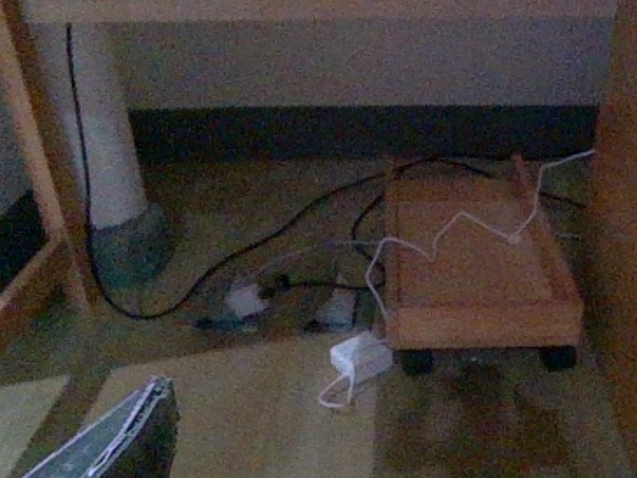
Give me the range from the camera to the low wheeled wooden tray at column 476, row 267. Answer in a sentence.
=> In this image, the depth of the low wheeled wooden tray at column 476, row 267 is roughly 98.9 centimeters.
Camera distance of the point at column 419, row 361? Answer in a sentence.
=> The distance from the camera to the point at column 419, row 361 is 90.4 centimeters.
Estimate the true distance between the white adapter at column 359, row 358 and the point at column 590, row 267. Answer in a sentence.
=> Going straight from the white adapter at column 359, row 358 to the point at column 590, row 267 covers 31.8 centimeters.
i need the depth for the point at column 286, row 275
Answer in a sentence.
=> Judging by eye, the point at column 286, row 275 is 115.5 centimeters from the camera.
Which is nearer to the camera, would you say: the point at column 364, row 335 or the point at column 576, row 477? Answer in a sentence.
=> Between the point at column 364, row 335 and the point at column 576, row 477, the lens is nearest to the point at column 576, row 477.
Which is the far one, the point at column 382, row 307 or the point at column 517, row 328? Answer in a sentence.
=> Looking at the point at column 382, row 307 and the point at column 517, row 328, the one further back is the point at column 382, row 307.
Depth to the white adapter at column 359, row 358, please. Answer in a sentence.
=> Looking through the camera, the white adapter at column 359, row 358 is about 91.2 centimeters away.
